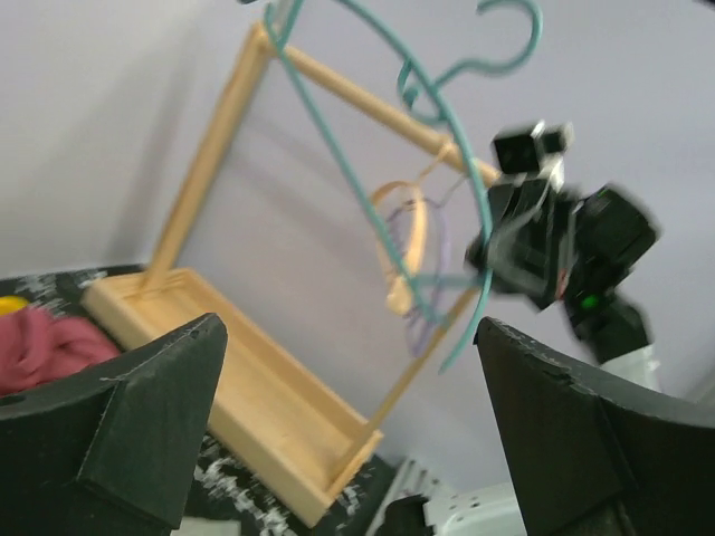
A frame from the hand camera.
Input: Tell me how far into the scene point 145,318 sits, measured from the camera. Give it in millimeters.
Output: ~841 mm
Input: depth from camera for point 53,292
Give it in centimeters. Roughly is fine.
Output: ~78 cm
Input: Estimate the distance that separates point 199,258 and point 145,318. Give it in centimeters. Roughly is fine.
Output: ~24 cm
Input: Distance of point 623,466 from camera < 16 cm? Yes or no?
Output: yes
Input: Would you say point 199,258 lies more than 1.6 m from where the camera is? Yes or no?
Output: no
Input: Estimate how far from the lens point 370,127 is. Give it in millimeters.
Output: ~866 mm
